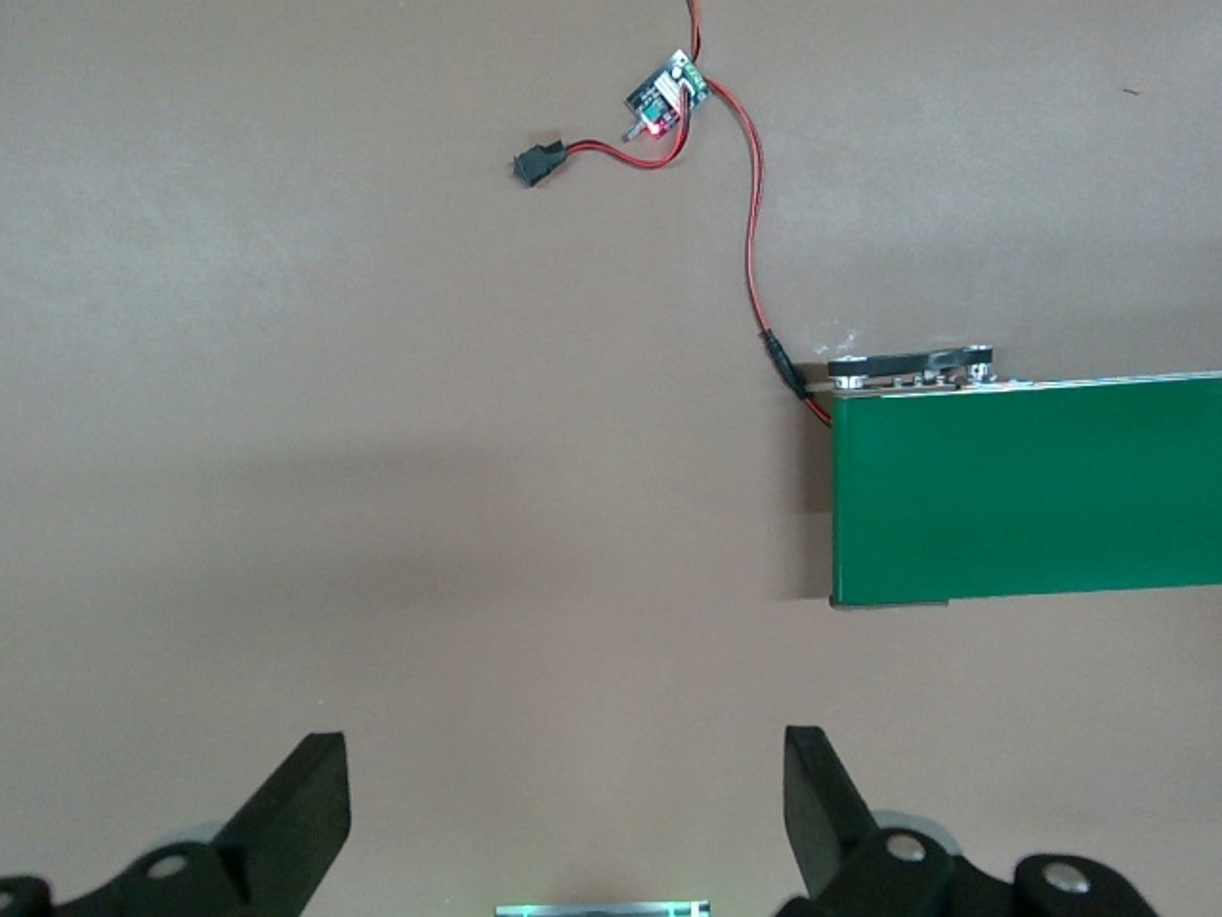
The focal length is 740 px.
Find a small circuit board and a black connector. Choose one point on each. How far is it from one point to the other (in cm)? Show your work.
Small circuit board: pixel (655, 100), depth ≈ 51.6 cm
Black connector: pixel (537, 163), depth ≈ 52.2 cm
Difference in the image plane ≈ 9.4 cm
Depth difference = 52.2 − 51.6 = 0.6 cm
Distance = √(difference in the image plane² + depth difference²) = √(9.4² + 0.6²) = 9.4 cm
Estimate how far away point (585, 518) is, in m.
0.589
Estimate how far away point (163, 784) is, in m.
0.642
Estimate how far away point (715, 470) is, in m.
0.579
